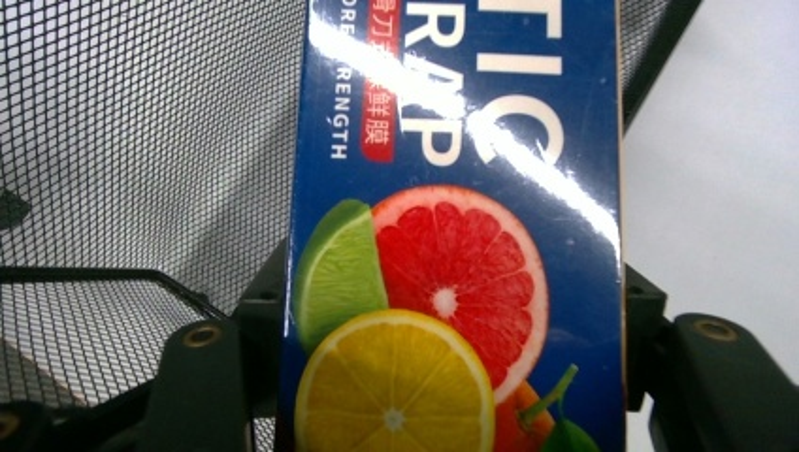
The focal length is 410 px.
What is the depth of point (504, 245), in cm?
7.0
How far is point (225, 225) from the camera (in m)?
0.240
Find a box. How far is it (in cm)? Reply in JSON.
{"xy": [453, 341], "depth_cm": 6.7}
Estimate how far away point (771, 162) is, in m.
0.213
